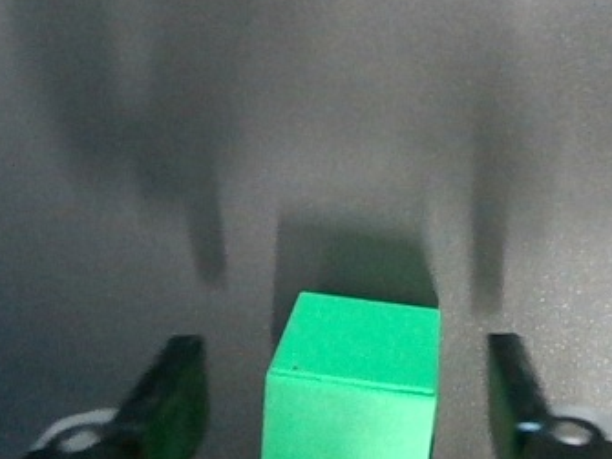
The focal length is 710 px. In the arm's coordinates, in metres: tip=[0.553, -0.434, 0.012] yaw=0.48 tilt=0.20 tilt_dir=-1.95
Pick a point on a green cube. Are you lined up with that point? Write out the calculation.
Green cube: at (351, 395)
Spot straight below the gripper: (346, 398)
Gap right in the picture: about 0.007 m
Gap up in the picture: about 0.015 m
Picture right, in the arm's axes = (cos(yaw), sin(yaw)) = (cos(0.48), sin(0.48)) = (0.887, 0.462)
Picture up, in the arm's axes = (-sin(yaw), cos(yaw)) = (-0.462, 0.887)
Move = gap right * picture right + gap up * picture up = 0.007 * (0.887, 0.462) + 0.015 * (-0.462, 0.887) = (-0.001, 0.017) m
New position = tip + move = (0.553, -0.434) + (-0.001, 0.017) = (0.552, -0.417) m
Distance to move = sqrt((-0.001)^2 + 0.017^2) = 0.017 m
Lined up (within 0.02 m)? 0.017 < 0.02, so yes
